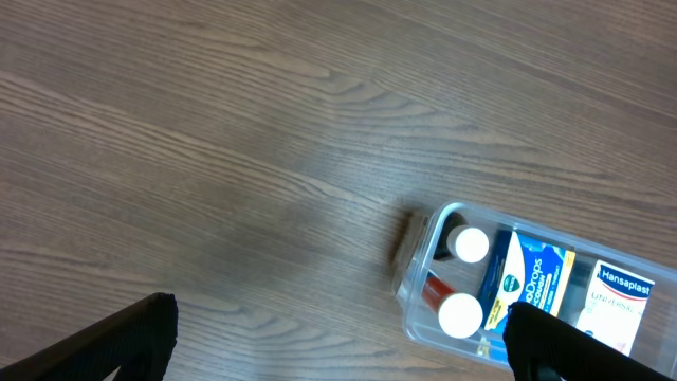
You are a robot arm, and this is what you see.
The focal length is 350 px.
[request] Based on the photo, is the white cap @ (459, 313) too wide to grip with fingers that open to 4.9 centimeters?
[reply] no
[request] From the white cap @ (459, 313), in which camera directions and by how much does the container @ (480, 348) lie? Left/right, up/down, forward/back please. Use cm.
[reply] 4.2 centimeters to the right; 5.6 centimeters down; 6.3 centimeters forward
